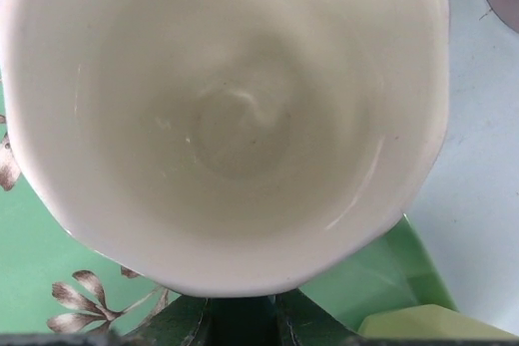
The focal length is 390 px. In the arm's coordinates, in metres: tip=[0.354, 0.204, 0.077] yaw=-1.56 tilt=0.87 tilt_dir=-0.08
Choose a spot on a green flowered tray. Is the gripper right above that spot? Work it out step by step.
Green flowered tray: at (5, 271)
Spot straight below the gripper: (244, 267)
Error right in the image ≈ -0.116 m
Error up in the image ≈ -0.008 m
Image right, in the arm's axes = (cos(yaw), sin(yaw)) = (cos(-1.56), sin(-1.56)) = (0.011, -1.000)
Image up, in the arm's axes = (-sin(yaw), cos(yaw)) = (1.000, 0.011)
Move = error right · image right + error up · image up = -0.116 · (0.011, -1.000) + (-0.008) · (1.000, 0.011) = (-0.009, 0.116) m
New position = tip + move = (0.354, 0.204) + (-0.009, 0.116) = (0.345, 0.320) m
Length of the move = √((-0.009)² + 0.116²) = 0.116 m
Lined up (within 0.02 m)? 0.116 ≥ 0.02, so no
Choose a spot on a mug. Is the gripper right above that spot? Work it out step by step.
Mug: at (225, 136)
Spot straight below the gripper: (244, 267)
Error right in the image ≈ -0.007 m
Error up in the image ≈ 0.047 m
Image right, in the arm's axes = (cos(yaw), sin(yaw)) = (cos(-1.56), sin(-1.56)) = (0.011, -1.000)
Image up, in the arm's axes = (-sin(yaw), cos(yaw)) = (1.000, 0.011)
Move = error right · image right + error up · image up = -0.007 · (0.011, -1.000) + 0.047 · (1.000, 0.011) = (0.047, 0.008) m
New position = tip + move = (0.354, 0.204) + (0.047, 0.008) = (0.401, 0.212) m
Length of the move = √(0.047² + 0.008²) = 0.048 m
Lined up (within 0.02 m)? 0.048 ≥ 0.02, so no
